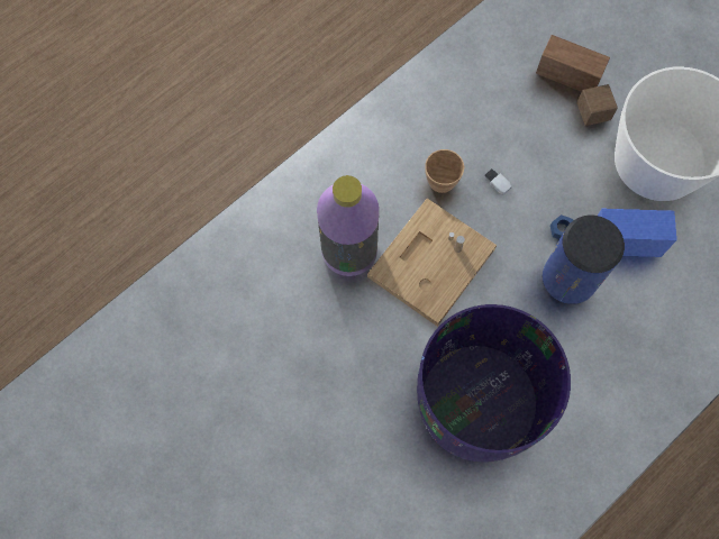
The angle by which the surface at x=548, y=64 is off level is 89 deg.
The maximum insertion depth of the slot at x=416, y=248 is 0.006 meters.
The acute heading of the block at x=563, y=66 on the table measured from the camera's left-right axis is 25 deg.
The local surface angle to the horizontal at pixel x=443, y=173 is 0 deg.
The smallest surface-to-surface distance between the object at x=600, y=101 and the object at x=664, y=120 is 0.016 meters.
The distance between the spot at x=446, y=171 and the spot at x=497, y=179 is 0.063 meters.
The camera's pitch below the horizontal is 71 deg.
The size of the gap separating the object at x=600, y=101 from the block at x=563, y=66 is 0.005 meters.
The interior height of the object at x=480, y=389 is 0.132 meters.
